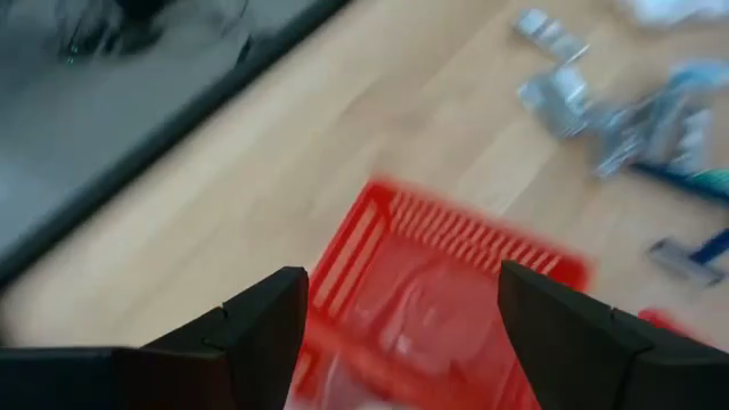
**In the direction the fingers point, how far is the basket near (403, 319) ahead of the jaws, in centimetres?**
13.5 cm

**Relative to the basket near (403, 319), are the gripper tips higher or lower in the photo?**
higher

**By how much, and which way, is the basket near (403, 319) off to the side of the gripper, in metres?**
right: 0.017 m

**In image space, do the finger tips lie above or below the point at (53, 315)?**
above

